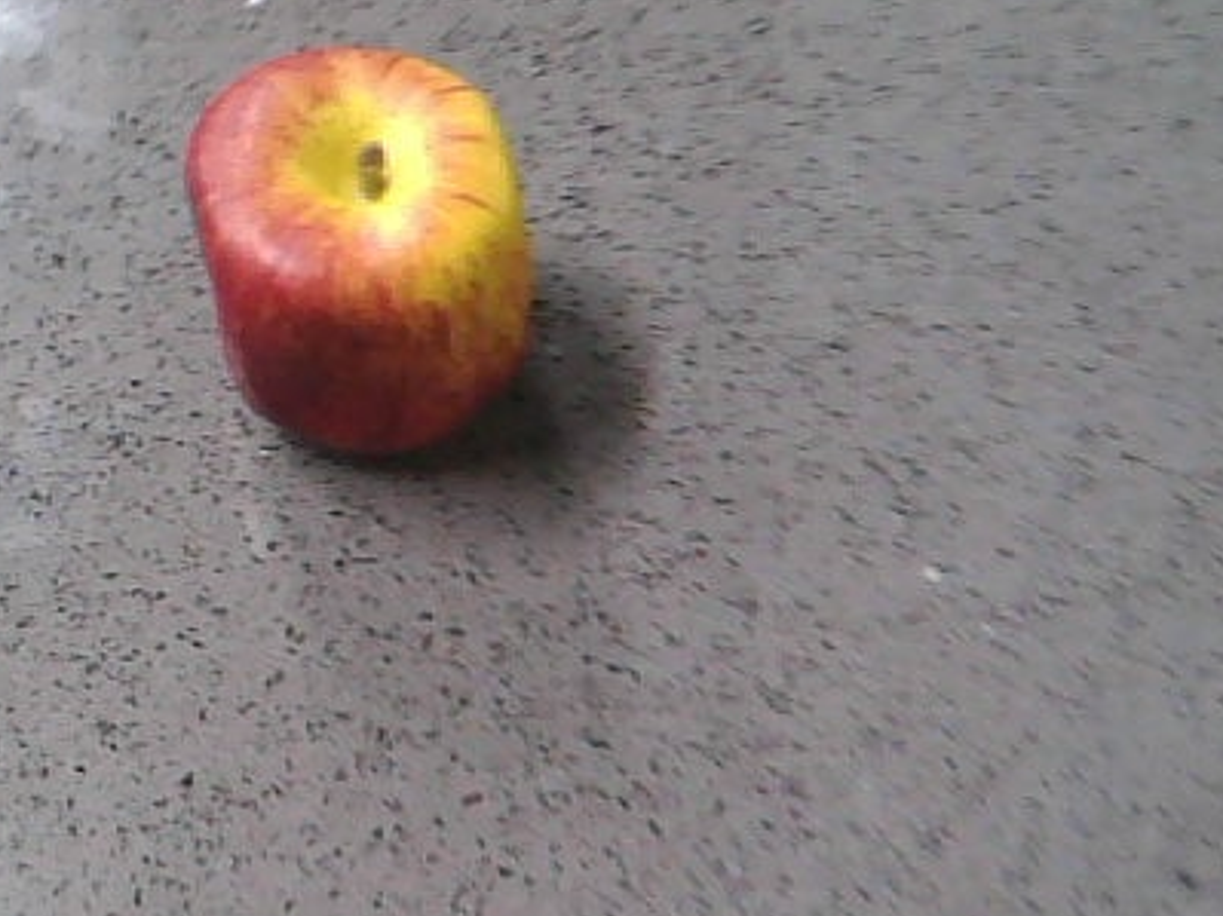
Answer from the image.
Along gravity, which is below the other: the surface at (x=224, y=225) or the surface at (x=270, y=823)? The surface at (x=270, y=823) is lower.
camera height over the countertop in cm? It's 27.9 cm up.
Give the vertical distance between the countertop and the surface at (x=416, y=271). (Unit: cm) It's 6.1 cm up.
